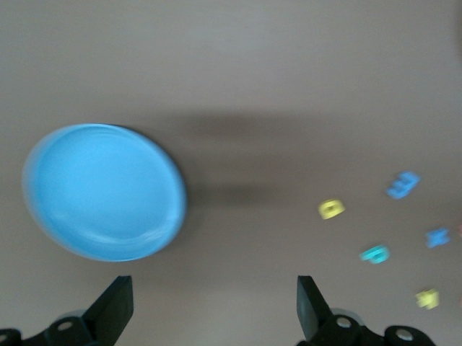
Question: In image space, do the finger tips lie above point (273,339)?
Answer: yes

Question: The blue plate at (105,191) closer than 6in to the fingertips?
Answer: no

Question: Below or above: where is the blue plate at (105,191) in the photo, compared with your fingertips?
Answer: above

